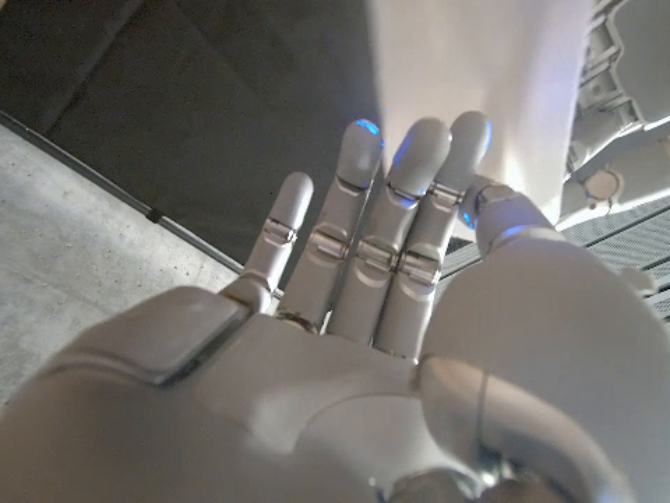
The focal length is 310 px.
Prompt: Report the depth value at the point at [38, 299]. I need it in mm. Just the number.
Response: 613

Prompt: The point at [34, 119] and the point at [623, 126]: which is further from the camera?
Response: point at [34, 119]

Prompt: Along the viewing direction, how far away is the point at [210, 404] in mm? Just the number.
Response: 57

Prompt: For this image, determine the depth of the point at [260, 28]. I need it in mm. Just the number.
Response: 520

Prompt: From where this photo was taken, how far away is the point at [596, 137] in mm? Just the number.
Response: 154

Prompt: Say how far the point at [623, 126] is from the point at [282, 172]. I need it in mm. Just the number.
Response: 614

Prompt: how far is the point at [260, 28] from the point at [34, 119] in real life
I need it in mm. Just the number.
Response: 443

